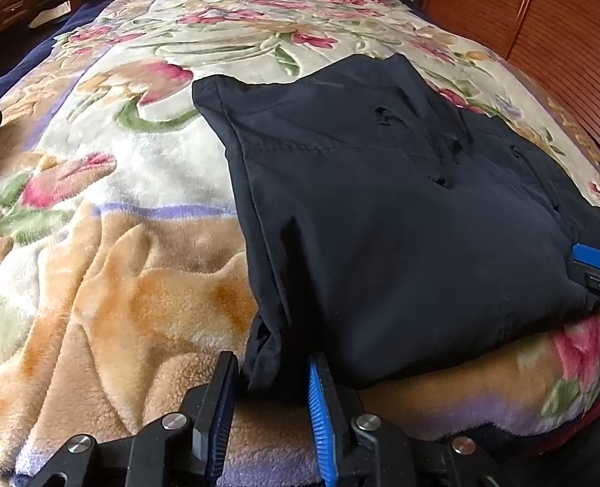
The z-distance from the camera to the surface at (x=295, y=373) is eleven centimetres.
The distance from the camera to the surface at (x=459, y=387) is thirteen centimetres.
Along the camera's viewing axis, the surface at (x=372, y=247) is fifteen centimetres out.
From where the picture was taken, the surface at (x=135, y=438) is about six centimetres away.
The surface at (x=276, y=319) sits eleven centimetres from the camera.
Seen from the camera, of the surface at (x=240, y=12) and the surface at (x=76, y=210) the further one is the surface at (x=240, y=12).
